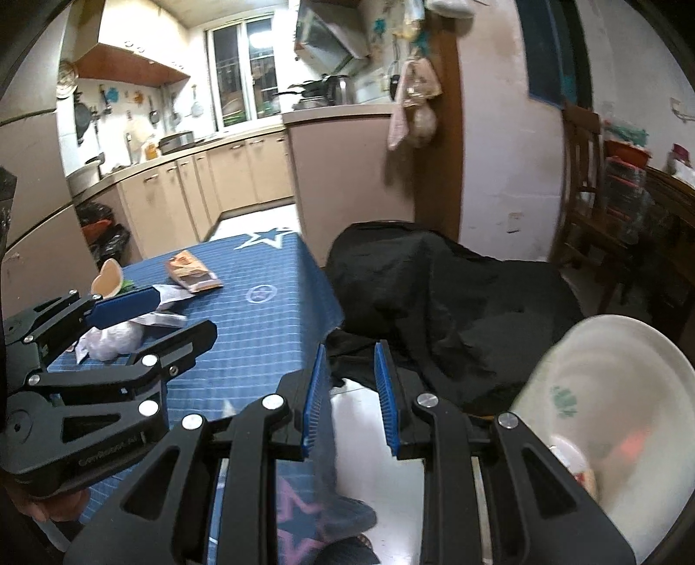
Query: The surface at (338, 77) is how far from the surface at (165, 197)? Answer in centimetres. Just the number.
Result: 116.6
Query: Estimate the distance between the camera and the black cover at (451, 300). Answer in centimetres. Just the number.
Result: 75.9
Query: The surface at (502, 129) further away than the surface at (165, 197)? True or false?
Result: False.
